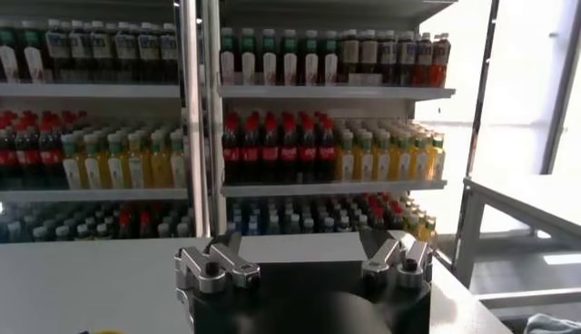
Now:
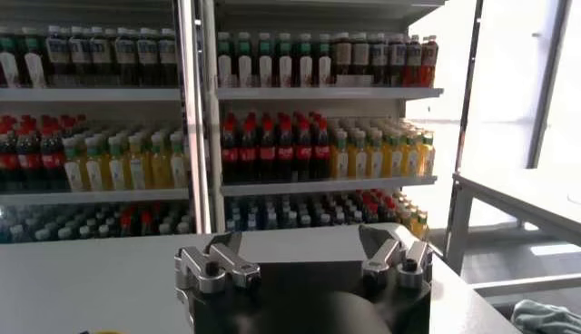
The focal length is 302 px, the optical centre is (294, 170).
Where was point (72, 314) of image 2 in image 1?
out of view
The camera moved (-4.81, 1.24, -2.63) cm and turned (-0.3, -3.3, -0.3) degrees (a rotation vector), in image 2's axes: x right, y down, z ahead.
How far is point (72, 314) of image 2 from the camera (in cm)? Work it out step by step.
In image 1: out of view, so can't triangulate
Estimated depth ~ 37.9 cm
